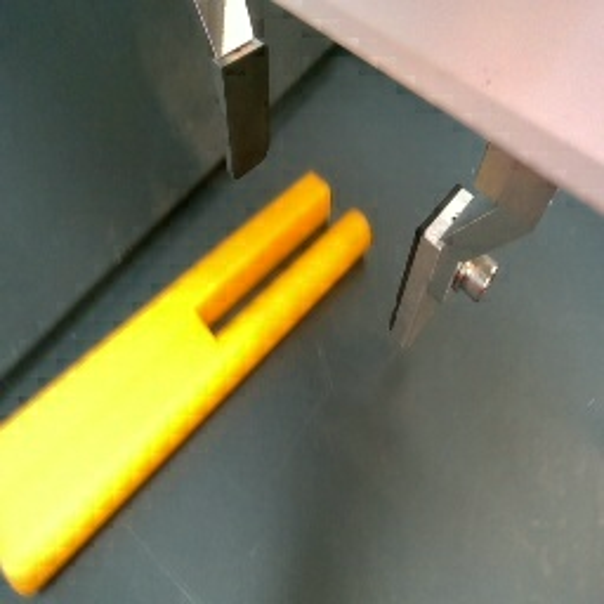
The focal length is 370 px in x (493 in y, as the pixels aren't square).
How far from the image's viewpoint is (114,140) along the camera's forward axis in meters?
0.161

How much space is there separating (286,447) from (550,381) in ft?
0.335

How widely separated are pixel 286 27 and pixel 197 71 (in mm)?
70

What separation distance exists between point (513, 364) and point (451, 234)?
6.8cm

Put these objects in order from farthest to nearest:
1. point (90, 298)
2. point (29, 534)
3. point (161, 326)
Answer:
point (90, 298) → point (161, 326) → point (29, 534)

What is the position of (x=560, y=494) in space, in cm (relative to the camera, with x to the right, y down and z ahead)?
(8.7, 4.7, 12.0)

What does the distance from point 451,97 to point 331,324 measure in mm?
93

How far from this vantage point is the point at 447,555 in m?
0.112

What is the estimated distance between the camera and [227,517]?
118 millimetres

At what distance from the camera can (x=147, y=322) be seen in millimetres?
136

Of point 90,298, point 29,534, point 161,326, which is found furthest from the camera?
point 90,298

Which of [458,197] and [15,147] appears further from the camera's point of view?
[15,147]

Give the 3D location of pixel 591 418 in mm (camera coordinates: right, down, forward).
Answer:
(107, 31, 132)

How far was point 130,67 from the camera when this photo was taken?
166 mm

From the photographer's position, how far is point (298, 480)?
4.86 inches

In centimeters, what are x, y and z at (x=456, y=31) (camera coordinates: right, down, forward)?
(2.8, -3.6, 6.3)

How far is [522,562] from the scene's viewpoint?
111mm

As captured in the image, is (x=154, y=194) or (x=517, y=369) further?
(x=154, y=194)

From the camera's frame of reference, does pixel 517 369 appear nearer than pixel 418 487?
No

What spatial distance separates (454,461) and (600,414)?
58mm

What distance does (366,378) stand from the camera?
0.141 meters

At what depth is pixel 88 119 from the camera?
15.5 centimetres

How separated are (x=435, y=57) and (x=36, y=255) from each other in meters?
0.148
